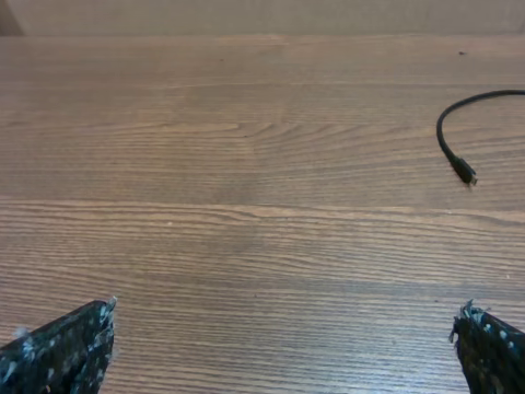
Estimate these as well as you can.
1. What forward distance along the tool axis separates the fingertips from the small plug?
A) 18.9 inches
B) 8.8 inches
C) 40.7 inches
B)
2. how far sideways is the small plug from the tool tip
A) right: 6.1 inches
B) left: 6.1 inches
A)
